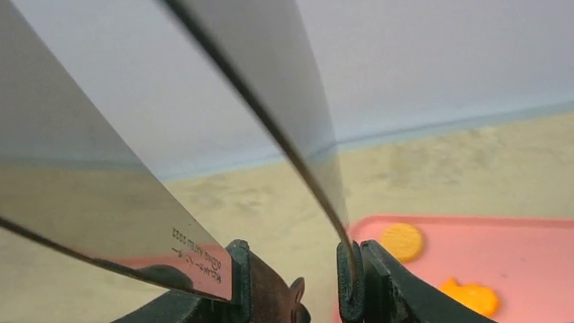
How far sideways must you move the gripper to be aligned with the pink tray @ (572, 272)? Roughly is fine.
Right by 26 cm
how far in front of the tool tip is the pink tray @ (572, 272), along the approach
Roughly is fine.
13 cm
